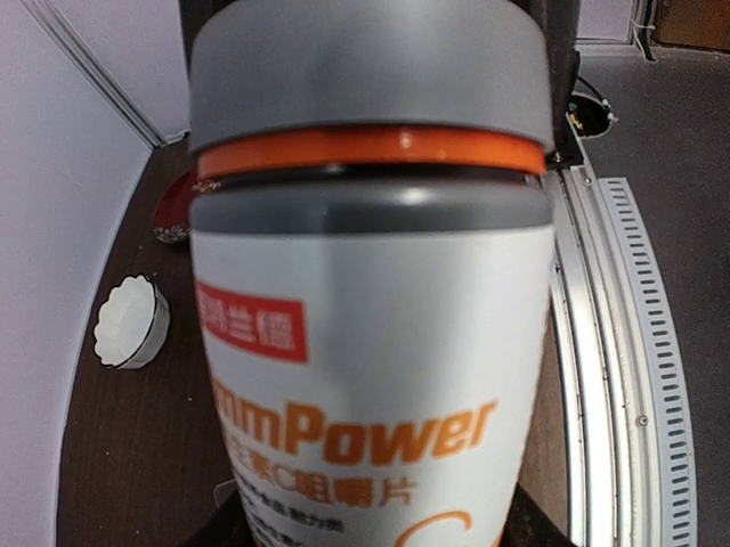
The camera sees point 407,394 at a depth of 43 millimeters.
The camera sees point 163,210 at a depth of 575 millimeters.
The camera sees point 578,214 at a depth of 386 millimeters.
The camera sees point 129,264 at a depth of 567 millimeters.
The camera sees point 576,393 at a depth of 312 millimeters.
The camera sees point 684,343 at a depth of 292 millimeters.
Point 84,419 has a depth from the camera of 454 millimeters.
